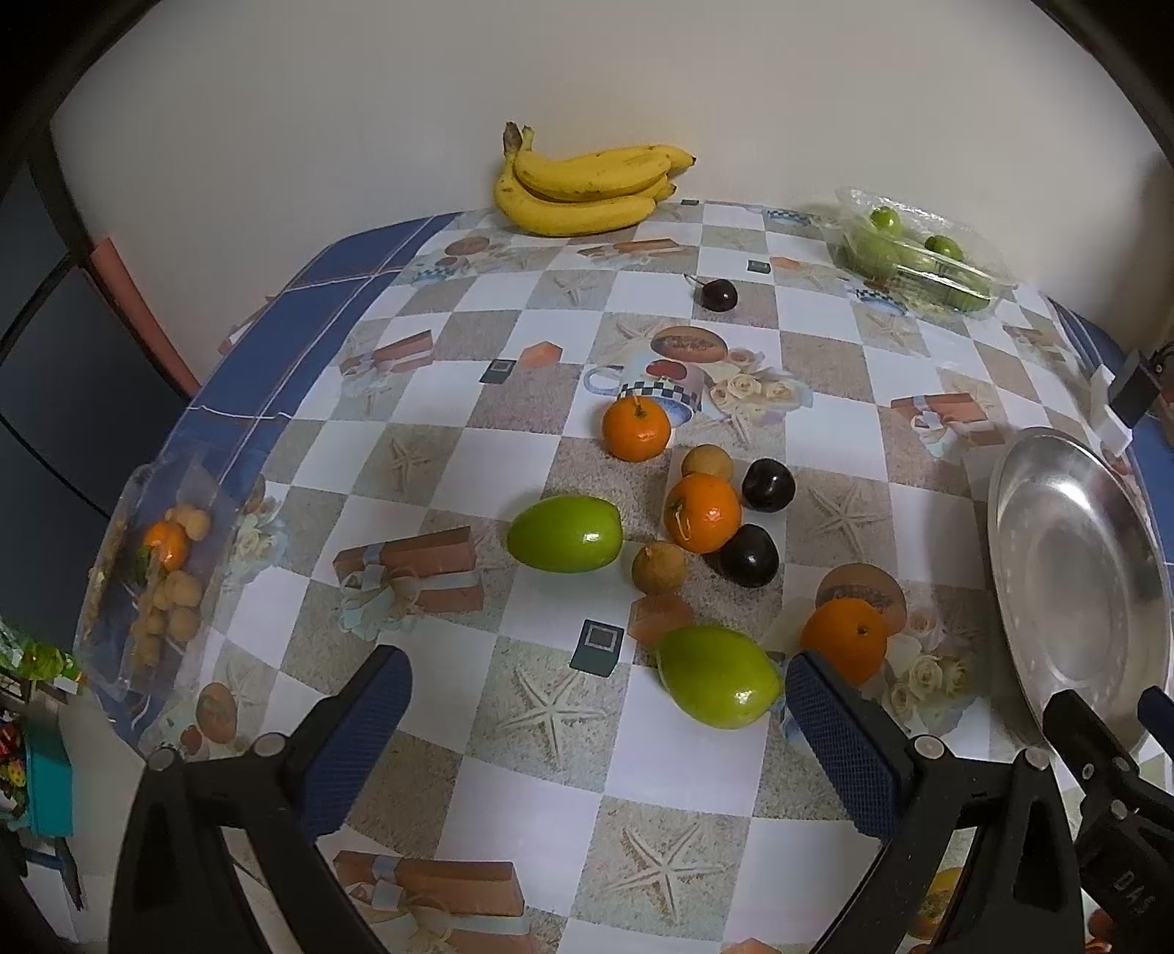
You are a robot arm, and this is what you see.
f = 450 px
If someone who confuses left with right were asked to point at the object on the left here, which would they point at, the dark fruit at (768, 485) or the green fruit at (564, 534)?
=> the dark fruit
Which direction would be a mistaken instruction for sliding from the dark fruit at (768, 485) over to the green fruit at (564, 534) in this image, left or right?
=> right
